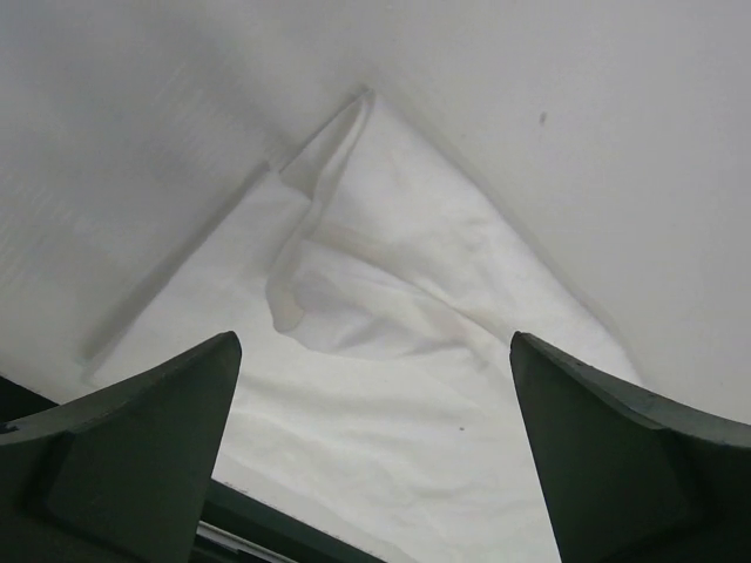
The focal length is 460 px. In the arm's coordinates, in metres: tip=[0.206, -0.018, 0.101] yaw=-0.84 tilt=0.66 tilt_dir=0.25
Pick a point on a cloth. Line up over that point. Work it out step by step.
Cloth: at (373, 286)
Where the gripper would land: (313, 269)
Gap right in the picture: about 0.032 m
Gap up in the picture: about -0.012 m
Picture right, in the arm's axes = (cos(yaw), sin(yaw)) = (cos(-0.84), sin(-0.84)) = (0.667, -0.745)
Picture up, in the arm's axes = (-sin(yaw), cos(yaw)) = (0.745, 0.667)
Move = gap right * picture right + gap up * picture up = 0.032 * (0.667, -0.745) + (-0.012) * (0.745, 0.667) = (0.012, -0.032) m
Target = tip + move = (0.206, -0.018) + (0.012, -0.032) = (0.218, -0.050) m
Length of the move = sqrt(0.012^2 + (-0.032)^2) = 0.034 m
Already lined up (within 0.02 m)? 0.034 >= 0.02, so no
